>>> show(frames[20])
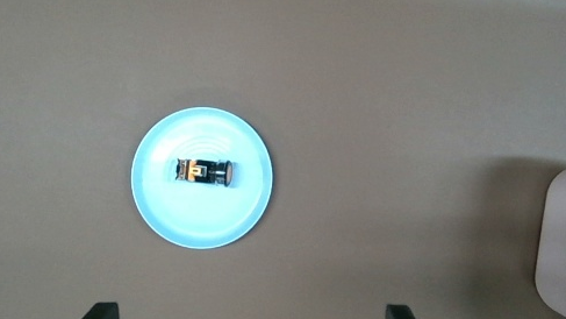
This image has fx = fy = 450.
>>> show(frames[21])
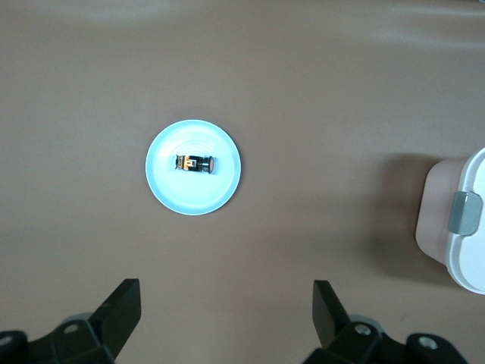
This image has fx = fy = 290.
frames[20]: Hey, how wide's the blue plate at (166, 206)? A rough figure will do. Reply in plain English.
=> The estimated width of the blue plate at (166, 206) is 19cm.
